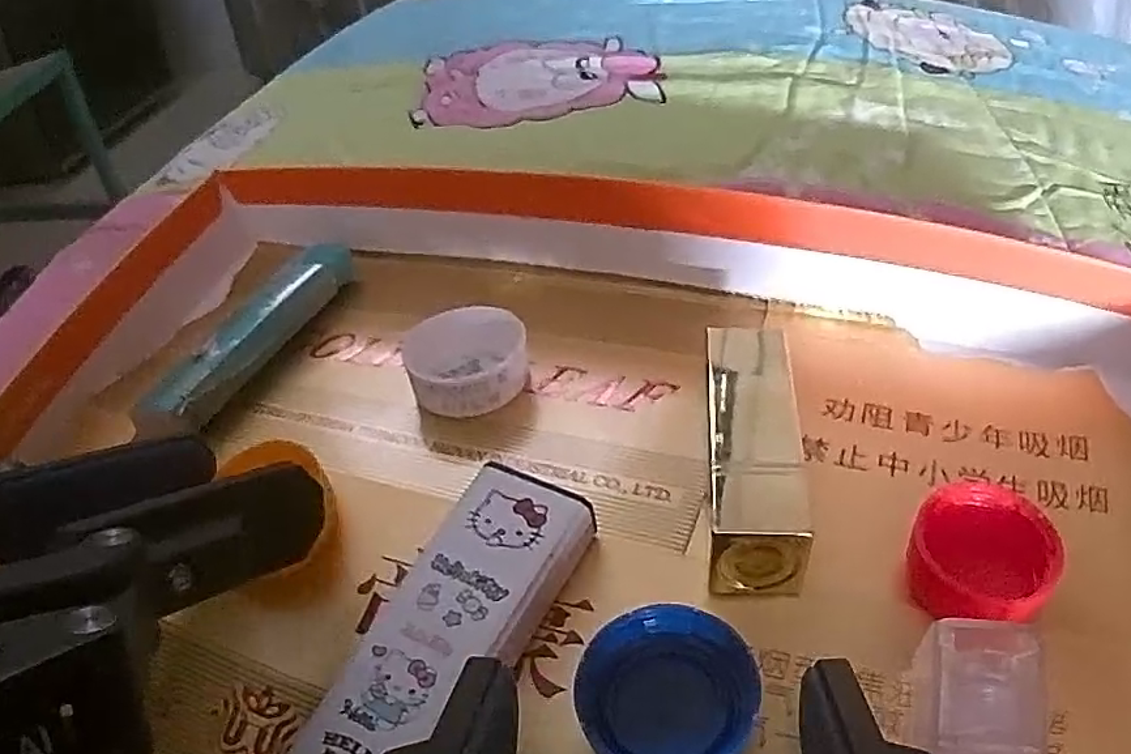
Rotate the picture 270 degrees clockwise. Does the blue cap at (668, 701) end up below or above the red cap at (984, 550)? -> below
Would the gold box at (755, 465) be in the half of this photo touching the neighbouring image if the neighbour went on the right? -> yes
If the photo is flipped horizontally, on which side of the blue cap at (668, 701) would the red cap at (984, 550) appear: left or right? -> left
